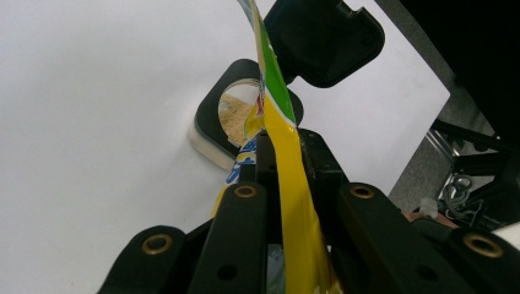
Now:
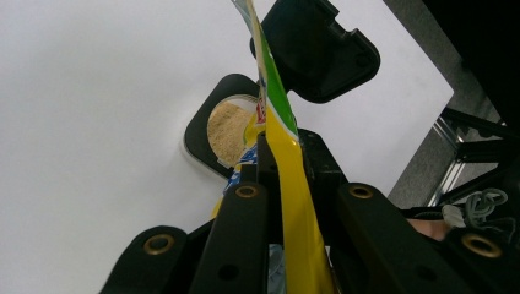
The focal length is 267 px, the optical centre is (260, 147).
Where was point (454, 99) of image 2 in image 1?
[448, 114]
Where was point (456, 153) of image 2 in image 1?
[453, 167]
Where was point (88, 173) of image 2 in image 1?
[97, 158]
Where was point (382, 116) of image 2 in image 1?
[382, 115]
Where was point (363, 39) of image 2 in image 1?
[369, 17]
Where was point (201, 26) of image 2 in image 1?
[210, 23]
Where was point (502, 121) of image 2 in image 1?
[496, 135]
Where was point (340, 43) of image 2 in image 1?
[347, 22]
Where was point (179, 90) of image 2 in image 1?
[188, 81]
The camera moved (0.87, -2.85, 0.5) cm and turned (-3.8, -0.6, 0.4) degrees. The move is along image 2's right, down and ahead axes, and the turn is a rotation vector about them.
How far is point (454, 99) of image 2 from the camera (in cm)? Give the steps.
In image 1: (448, 114)
Lens distortion: small
Corrected for the turn = (448, 114) rotated by (3.8, 0.6, -0.4) degrees = (454, 94)
Shift in y = 94 - 99 = -5 px, too small to triangulate
Depth by eye ≈ 132.0 cm
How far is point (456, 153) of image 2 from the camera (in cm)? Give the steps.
In image 1: (453, 167)
Lens distortion: small
Corrected for the turn = (453, 167) rotated by (3.8, 0.6, -0.4) degrees = (457, 148)
Shift in y = 148 - 153 = -5 px, too small to triangulate
Depth by eye ≈ 136.7 cm
